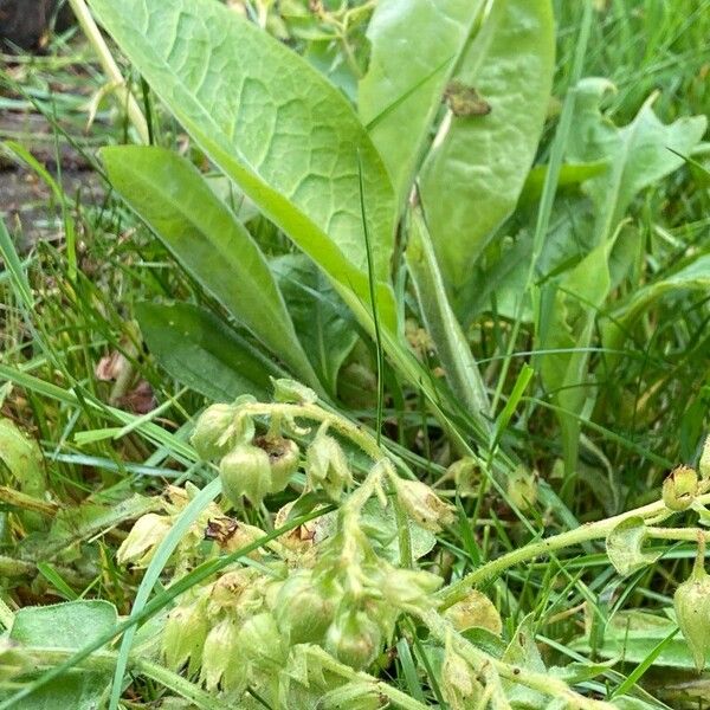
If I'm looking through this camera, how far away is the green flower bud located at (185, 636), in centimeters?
21.6 cm.
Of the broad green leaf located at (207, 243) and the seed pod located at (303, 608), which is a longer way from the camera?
The broad green leaf.
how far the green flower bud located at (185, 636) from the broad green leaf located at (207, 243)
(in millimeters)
101 mm.
